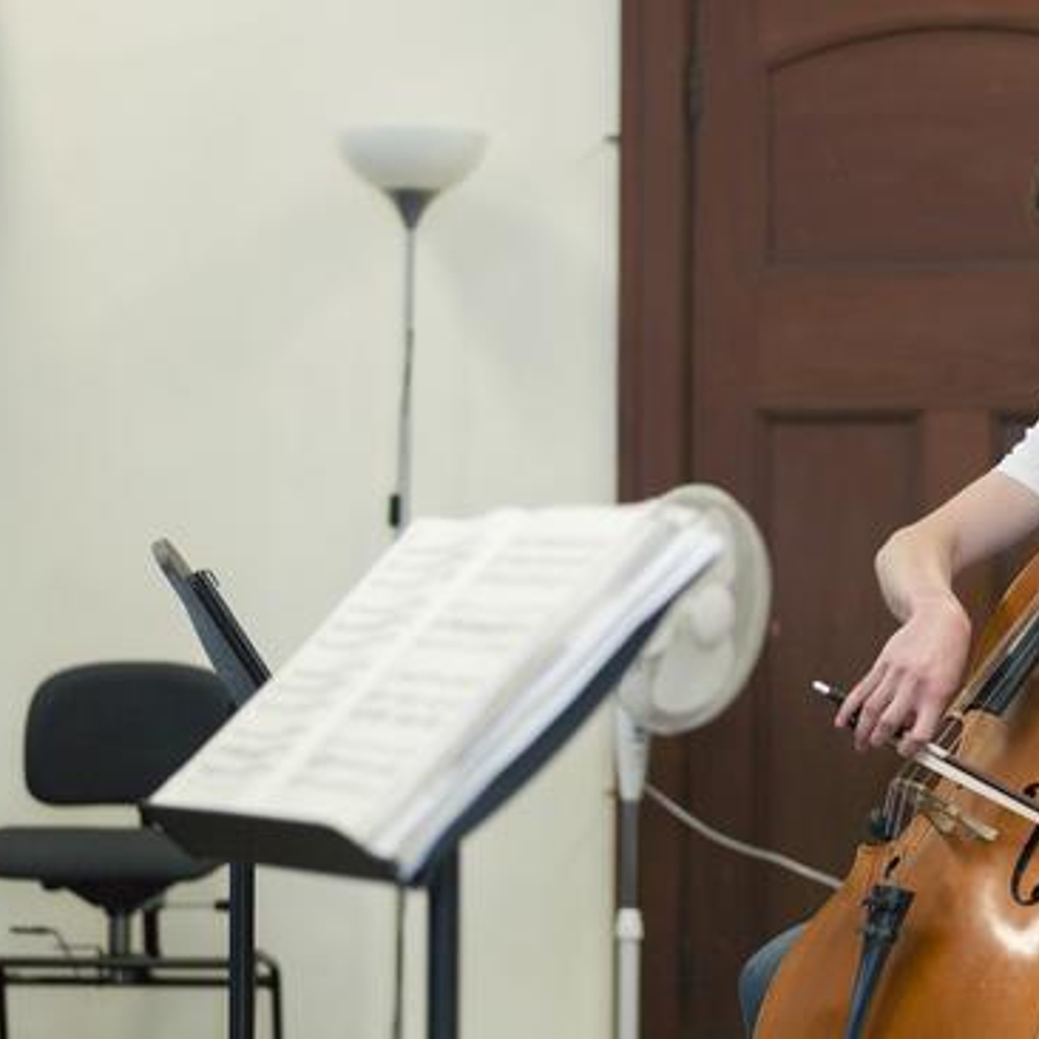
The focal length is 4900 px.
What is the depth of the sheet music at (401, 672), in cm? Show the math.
Opposite edges: (150, 806), (719, 541)
Physical span ≈ 41.1 cm
Span in the image = sqrt((719 - 150)^2 + (806 - 541)^2) = 628 px
Depth = focal length * physical span / span in the image = 4900 * 41.1 / 628 = 320.7 cm
